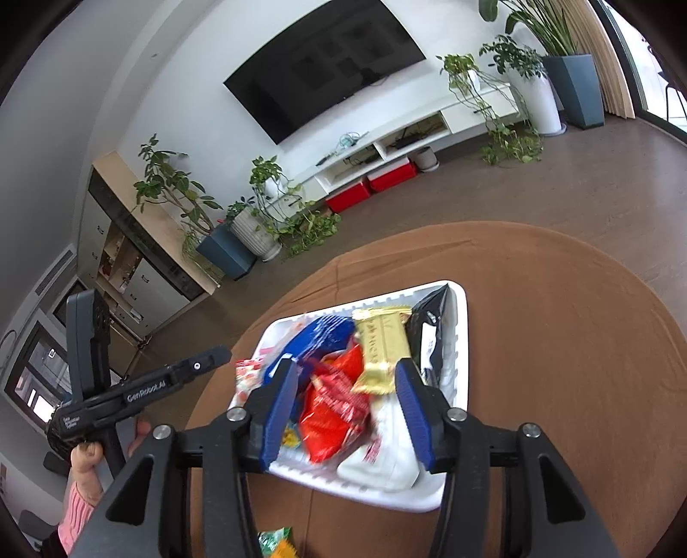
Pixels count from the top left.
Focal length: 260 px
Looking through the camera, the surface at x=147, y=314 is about 129 inches away.
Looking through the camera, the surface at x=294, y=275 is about 69 inches away.
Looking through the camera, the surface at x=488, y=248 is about 11 inches away.
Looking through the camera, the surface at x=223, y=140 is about 71 inches away.
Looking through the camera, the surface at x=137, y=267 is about 105 inches away.
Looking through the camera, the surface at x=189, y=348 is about 84 inches away.
